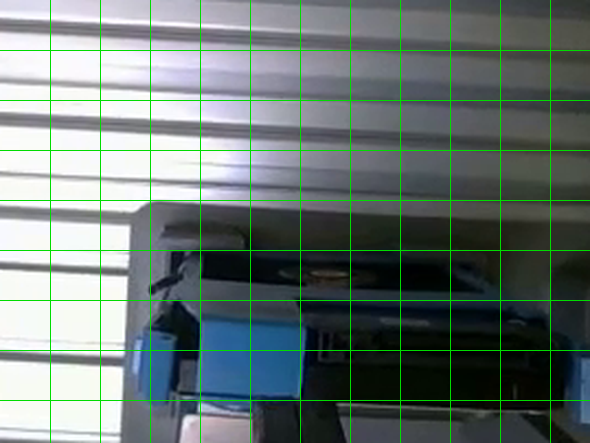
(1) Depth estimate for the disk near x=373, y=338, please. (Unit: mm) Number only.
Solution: 226
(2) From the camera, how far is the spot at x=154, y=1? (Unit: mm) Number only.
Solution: 361
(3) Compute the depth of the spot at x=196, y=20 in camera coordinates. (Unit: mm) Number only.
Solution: 364
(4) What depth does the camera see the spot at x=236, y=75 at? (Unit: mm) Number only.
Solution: 367
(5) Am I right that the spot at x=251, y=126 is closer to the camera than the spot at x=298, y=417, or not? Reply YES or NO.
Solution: NO
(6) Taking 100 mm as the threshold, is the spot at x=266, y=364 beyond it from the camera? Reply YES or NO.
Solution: YES
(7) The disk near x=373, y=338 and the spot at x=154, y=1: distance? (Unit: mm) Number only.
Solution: 200
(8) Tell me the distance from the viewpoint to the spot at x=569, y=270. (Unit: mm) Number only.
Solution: 381
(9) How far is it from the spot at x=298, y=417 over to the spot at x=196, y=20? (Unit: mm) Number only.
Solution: 242
